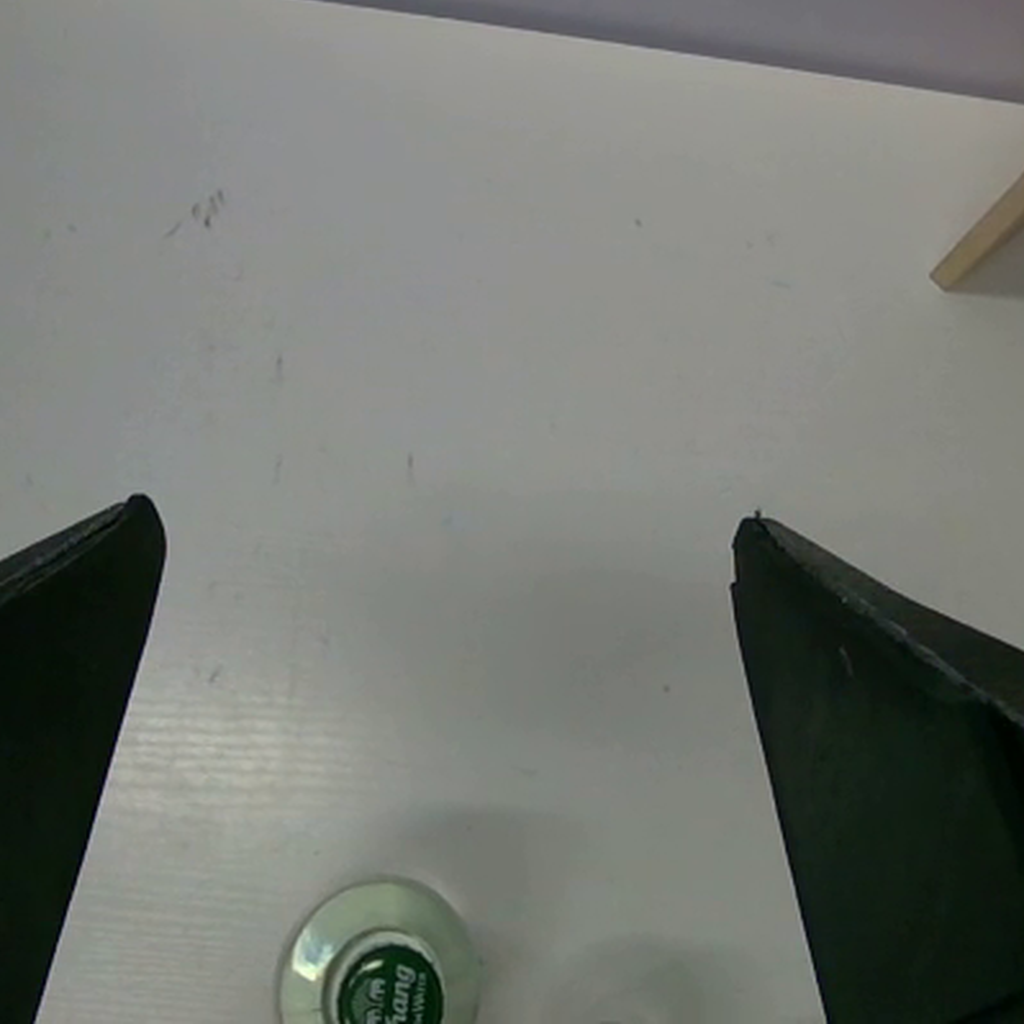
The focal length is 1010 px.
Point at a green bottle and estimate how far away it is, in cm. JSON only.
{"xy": [381, 958], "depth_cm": 25.7}
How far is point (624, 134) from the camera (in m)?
0.622
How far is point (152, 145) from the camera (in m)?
0.567
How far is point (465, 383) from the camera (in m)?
0.527
